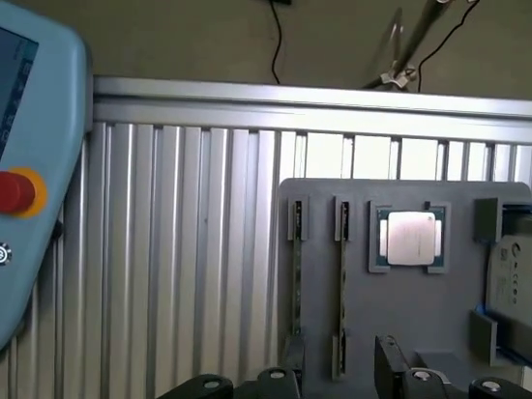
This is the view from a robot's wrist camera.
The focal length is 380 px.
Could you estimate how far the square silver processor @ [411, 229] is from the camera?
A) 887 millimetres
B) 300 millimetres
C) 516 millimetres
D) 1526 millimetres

B) 300 millimetres

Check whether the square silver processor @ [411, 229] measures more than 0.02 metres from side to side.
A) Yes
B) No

A) Yes

